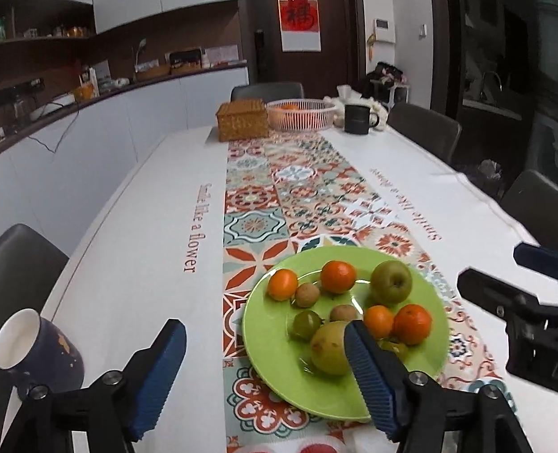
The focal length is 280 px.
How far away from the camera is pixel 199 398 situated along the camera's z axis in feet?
0.69

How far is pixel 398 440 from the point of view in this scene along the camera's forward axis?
0.06 meters

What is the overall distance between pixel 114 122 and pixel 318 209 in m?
1.60

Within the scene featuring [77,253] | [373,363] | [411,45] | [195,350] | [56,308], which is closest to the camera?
[373,363]

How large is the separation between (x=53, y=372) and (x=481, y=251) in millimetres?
597

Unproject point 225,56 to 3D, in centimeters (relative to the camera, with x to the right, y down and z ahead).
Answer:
(-37.9, -129.8, 176.9)

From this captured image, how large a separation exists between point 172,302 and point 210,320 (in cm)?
6.2

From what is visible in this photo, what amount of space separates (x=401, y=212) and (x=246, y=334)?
35.2cm

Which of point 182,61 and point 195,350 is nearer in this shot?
point 195,350

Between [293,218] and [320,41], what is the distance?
87.79 inches

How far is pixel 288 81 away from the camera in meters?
2.15

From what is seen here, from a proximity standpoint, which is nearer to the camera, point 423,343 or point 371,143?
point 423,343

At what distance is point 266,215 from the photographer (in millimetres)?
465

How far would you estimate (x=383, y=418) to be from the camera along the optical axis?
66 mm

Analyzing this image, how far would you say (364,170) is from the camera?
0.61 meters

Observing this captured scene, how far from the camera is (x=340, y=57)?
2074mm

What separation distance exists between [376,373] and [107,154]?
1.69 m

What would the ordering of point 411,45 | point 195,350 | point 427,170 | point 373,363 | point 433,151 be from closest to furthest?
point 373,363, point 195,350, point 427,170, point 433,151, point 411,45

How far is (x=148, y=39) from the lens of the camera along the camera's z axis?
1.58 metres

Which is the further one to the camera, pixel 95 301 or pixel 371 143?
pixel 371 143

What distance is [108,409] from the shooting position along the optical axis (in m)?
0.05

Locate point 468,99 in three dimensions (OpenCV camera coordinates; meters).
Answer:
(1.571, -1.091, 1.710)

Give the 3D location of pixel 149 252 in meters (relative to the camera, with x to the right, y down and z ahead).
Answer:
(-0.204, 0.038, 0.399)
